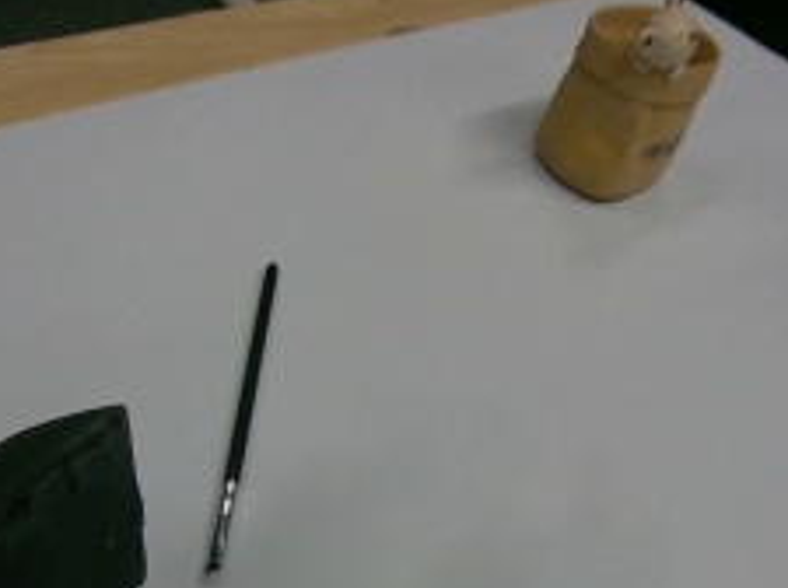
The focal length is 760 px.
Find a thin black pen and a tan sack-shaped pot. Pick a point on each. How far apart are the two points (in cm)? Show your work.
Thin black pen: at (267, 278), depth ~ 32.6 cm
Tan sack-shaped pot: at (618, 113), depth ~ 38.3 cm
Offset across the image ~ 18.9 cm
Depth offset = 38.3 - 32.6 = 5.7 cm
Total distance = sqrt(offset across the image**2 + depth offset**2) = sqrt(18.9**2 + 5.7**2) = 19.7 cm
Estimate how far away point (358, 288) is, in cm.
33.7
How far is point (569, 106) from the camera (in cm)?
39.7
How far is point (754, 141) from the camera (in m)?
0.504
